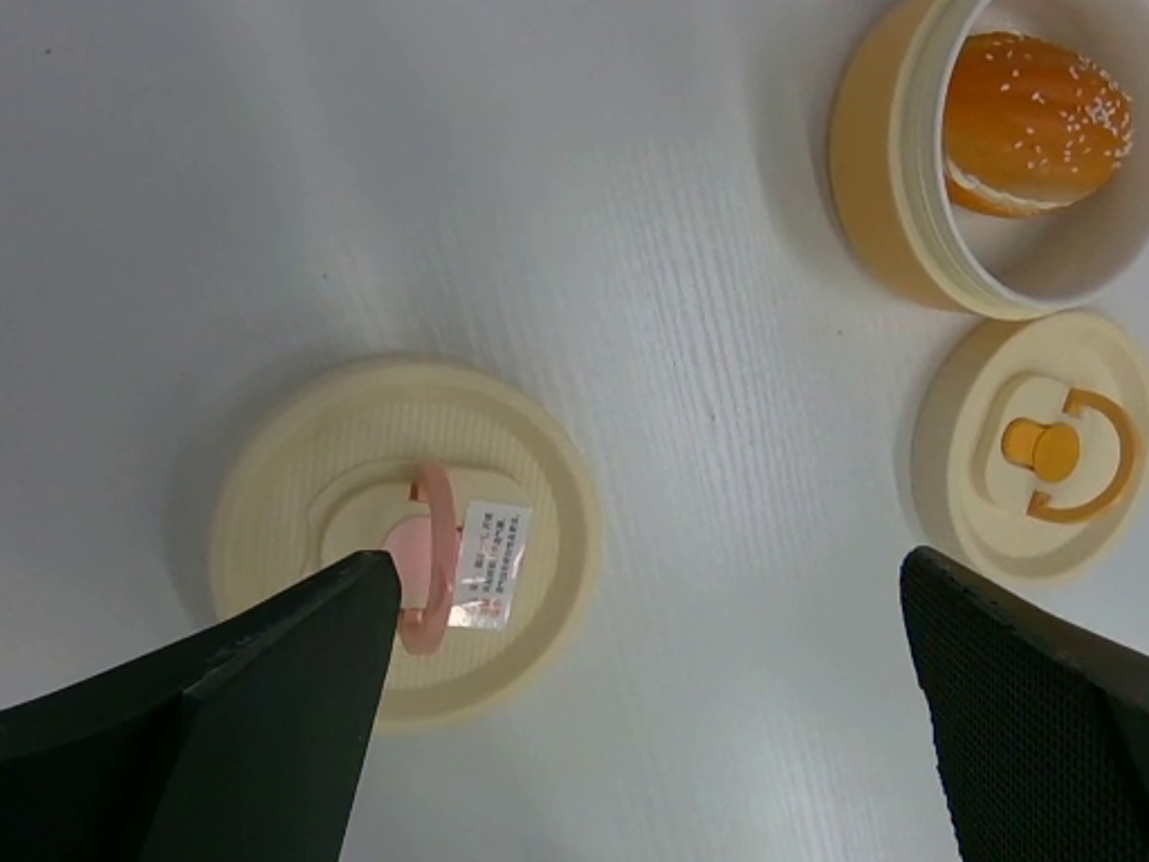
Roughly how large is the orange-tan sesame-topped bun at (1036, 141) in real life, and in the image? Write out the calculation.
Actual size ≈ 5.4 cm
Endpoints: (1036, 39), (1036, 214)
Size in the image = 214 - 39 = 175 px
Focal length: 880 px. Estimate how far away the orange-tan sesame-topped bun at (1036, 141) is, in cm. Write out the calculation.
Depth = focal length × actual size / size in the image = 880 × 5.4 / 175 = 27.2 cm
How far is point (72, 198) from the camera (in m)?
0.220
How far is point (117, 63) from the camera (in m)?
0.219
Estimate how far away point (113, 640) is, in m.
0.243
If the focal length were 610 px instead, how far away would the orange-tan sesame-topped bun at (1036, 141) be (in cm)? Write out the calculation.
Depth = focal length × actual size / size in the image = 610 × 5.4 / 175 = 18.8 cm
